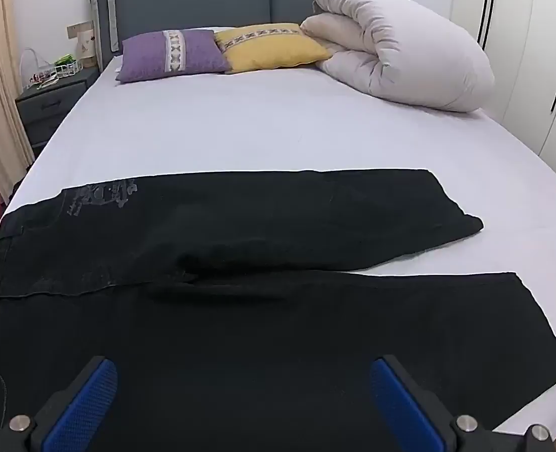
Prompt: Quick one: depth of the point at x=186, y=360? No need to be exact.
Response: Roughly 241 mm

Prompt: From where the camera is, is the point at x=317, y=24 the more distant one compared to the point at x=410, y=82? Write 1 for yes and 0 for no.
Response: 1

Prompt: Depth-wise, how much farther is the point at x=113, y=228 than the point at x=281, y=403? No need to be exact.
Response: Roughly 136 mm

